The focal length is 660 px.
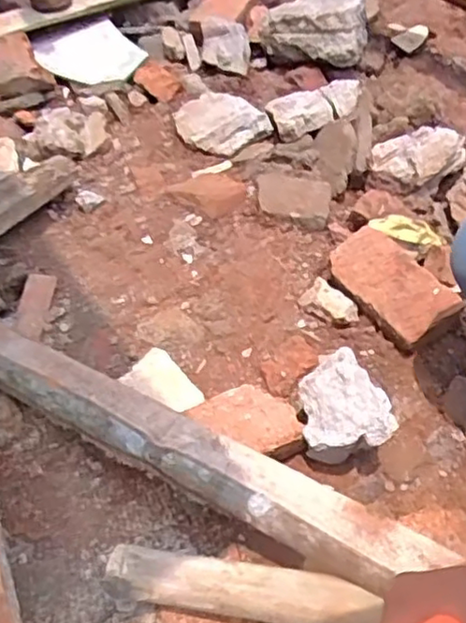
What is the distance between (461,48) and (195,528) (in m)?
0.877

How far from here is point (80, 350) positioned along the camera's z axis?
0.757 metres

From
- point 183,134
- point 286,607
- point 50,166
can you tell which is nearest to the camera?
point 286,607

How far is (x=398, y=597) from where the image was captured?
334 mm

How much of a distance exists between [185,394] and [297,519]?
23.1 centimetres

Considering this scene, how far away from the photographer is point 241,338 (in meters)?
0.781

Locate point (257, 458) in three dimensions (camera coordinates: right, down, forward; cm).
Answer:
(2.2, 13.2, 58.9)

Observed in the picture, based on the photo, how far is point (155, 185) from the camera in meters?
0.915

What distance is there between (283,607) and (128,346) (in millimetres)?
349

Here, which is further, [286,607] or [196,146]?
[196,146]

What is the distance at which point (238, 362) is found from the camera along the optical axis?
76.7 centimetres

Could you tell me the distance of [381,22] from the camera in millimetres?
1121

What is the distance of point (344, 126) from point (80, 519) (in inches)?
25.14

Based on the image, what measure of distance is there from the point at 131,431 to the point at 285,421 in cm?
15.7

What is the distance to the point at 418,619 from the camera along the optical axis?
31.8cm

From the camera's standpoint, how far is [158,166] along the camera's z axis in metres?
0.950

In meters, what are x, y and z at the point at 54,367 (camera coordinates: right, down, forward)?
(-0.178, 0.057, 0.677)

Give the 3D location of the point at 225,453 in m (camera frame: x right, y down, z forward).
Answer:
(-0.006, 0.130, 0.598)

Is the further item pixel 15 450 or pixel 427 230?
pixel 427 230

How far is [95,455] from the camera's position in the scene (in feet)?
2.292

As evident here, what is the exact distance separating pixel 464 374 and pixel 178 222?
400mm

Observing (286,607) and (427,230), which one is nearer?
(286,607)

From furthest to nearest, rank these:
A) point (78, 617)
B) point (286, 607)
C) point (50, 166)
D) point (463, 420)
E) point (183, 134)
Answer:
point (183, 134), point (50, 166), point (463, 420), point (78, 617), point (286, 607)
